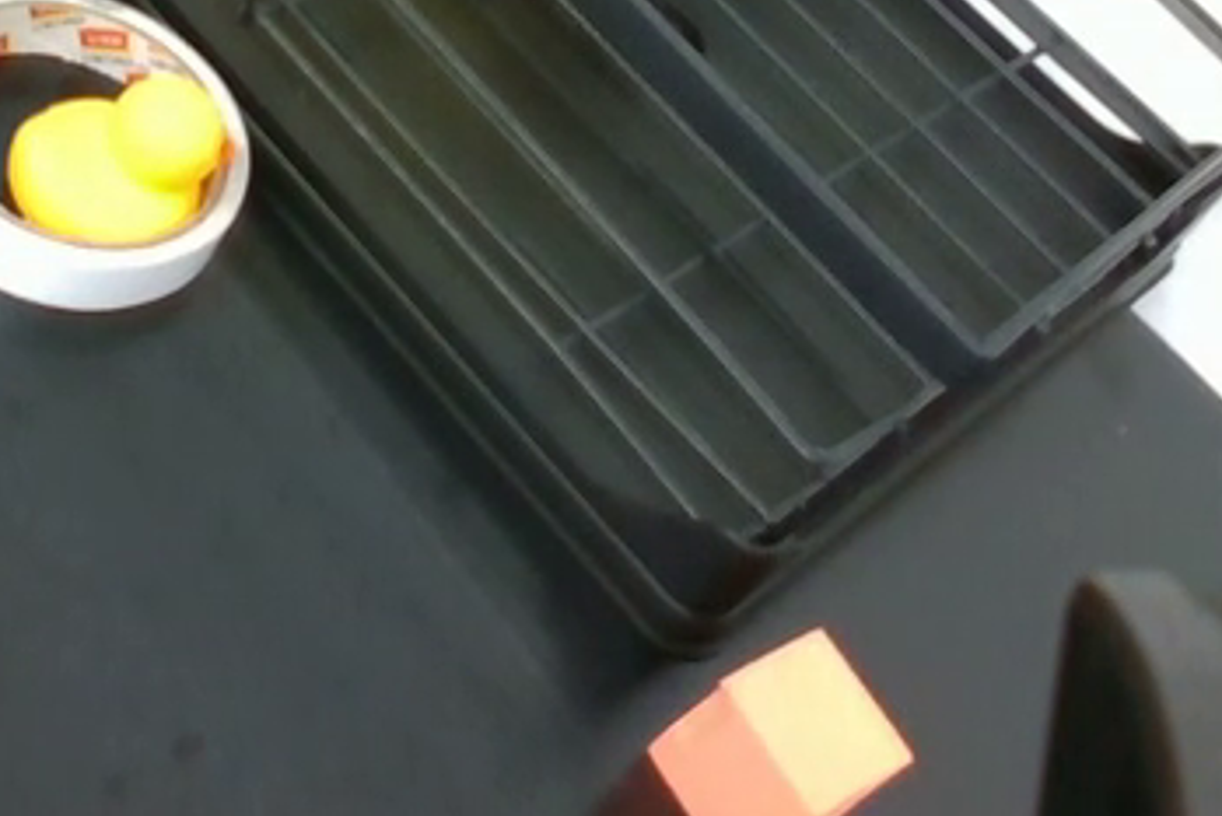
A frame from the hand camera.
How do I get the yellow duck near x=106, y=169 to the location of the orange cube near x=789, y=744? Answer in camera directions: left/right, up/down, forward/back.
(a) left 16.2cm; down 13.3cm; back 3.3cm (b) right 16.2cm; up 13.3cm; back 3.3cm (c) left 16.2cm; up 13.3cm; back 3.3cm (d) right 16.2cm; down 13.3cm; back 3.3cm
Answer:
(d) right 16.2cm; down 13.3cm; back 3.3cm
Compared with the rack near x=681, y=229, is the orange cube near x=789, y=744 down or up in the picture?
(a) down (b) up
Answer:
(a) down
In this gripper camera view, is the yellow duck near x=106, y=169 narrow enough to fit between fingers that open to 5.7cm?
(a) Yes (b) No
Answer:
(a) Yes
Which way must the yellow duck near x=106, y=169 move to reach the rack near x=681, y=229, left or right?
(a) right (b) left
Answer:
(a) right
